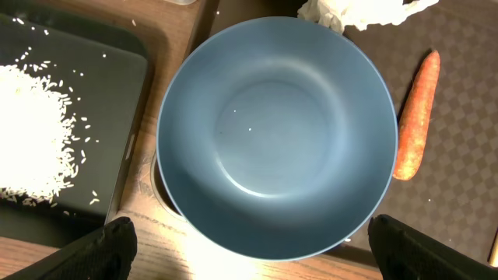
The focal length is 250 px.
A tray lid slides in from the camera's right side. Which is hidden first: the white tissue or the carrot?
The carrot
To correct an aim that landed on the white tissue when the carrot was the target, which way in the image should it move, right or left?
Right
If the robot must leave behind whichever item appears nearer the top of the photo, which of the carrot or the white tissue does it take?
The carrot
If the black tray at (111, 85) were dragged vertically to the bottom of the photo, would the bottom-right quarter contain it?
No
